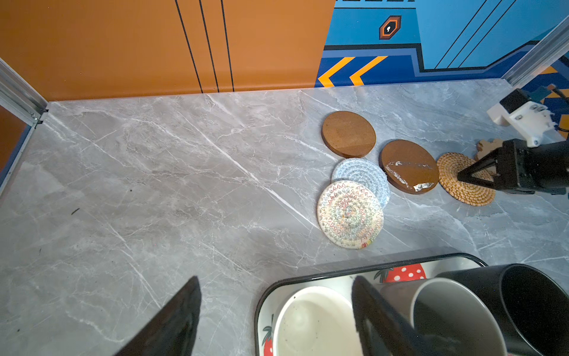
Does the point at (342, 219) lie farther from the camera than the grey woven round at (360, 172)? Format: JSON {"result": false}
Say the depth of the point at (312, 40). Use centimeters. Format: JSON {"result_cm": 41.4}
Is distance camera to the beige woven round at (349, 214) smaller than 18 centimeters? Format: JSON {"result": false}
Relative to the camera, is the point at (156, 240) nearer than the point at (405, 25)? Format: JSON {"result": true}
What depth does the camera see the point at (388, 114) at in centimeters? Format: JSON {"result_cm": 45.5}
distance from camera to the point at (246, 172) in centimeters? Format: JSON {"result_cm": 35.7}
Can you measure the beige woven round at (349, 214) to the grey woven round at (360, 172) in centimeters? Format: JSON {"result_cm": 8.7}
